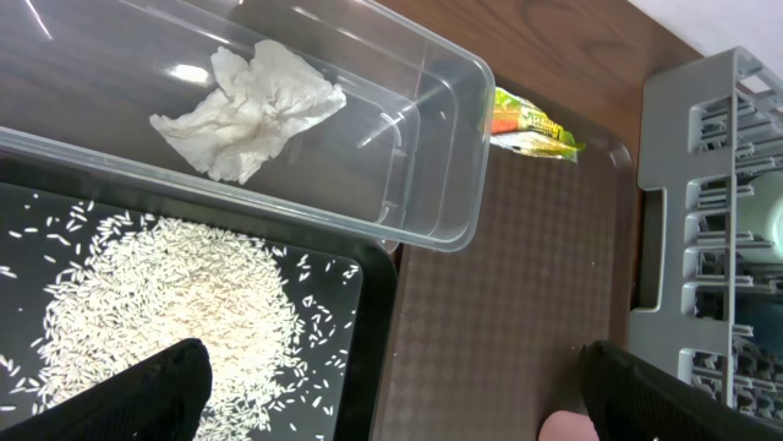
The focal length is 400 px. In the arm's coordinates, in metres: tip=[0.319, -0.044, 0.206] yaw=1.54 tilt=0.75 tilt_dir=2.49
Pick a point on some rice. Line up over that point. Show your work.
Rice: at (175, 282)
Going straight down, the gripper lands at: (250, 302)
Offset right in the image ≈ -0.047 m
Offset up in the image ≈ 0.015 m
Image right, in the arm's axes = (cos(yaw), sin(yaw)) = (cos(1.54), sin(1.54)) = (0.031, 1.000)
Image up, in the arm's axes = (-sin(yaw), cos(yaw)) = (-1.000, 0.031)
Move = offset right * image right + offset up * image up = -0.047 * (0.031, 1.000) + 0.015 * (-1.000, 0.031) = (-0.016, -0.047) m
New position = tip + move = (0.319, -0.044) + (-0.016, -0.047) = (0.303, -0.091) m
Length of the move = sqrt((-0.016)^2 + (-0.047)^2) = 0.050 m
Lined up before the move (within 0.02 m)? 0.050 >= 0.02, so no
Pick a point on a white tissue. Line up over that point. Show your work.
White tissue: at (275, 97)
Going straight down, the gripper lands at: (250, 302)
Offset right in the image ≈ 0.004 m
Offset up in the image ≈ 0.140 m
Image right, in the arm's axes = (cos(yaw), sin(yaw)) = (cos(1.54), sin(1.54)) = (0.031, 1.000)
Image up, in the arm's axes = (-sin(yaw), cos(yaw)) = (-1.000, 0.031)
Move = offset right * image right + offset up * image up = 0.004 * (0.031, 1.000) + 0.140 * (-1.000, 0.031) = (-0.140, 0.008) m
New position = tip + move = (0.319, -0.044) + (-0.140, 0.008) = (0.179, -0.036) m
Length of the move = sqrt((-0.140)^2 + 0.008^2) = 0.140 m
Lined up before the move (within 0.02 m)? 0.140 >= 0.02, so no
